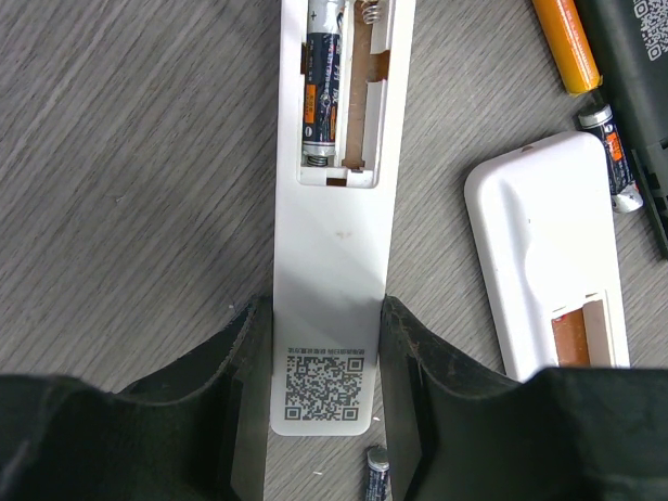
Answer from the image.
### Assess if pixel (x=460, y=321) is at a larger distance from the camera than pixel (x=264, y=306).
yes

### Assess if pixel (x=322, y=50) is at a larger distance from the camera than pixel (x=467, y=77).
no

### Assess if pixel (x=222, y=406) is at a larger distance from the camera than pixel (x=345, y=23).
no

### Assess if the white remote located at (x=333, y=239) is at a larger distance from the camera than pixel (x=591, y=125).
no

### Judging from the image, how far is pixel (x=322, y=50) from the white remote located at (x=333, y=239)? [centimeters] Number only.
5.2

